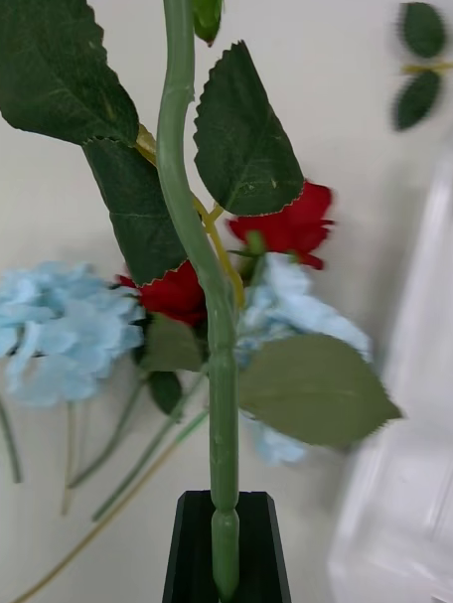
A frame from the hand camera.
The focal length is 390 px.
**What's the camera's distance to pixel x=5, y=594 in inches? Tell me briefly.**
Looks like 18.6 inches.

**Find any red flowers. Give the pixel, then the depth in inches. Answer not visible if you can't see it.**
x=288, y=225, 10.8 inches

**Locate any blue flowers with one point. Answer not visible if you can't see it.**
x=54, y=329

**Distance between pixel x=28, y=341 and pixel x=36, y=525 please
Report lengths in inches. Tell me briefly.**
Estimated: 10.9 inches.

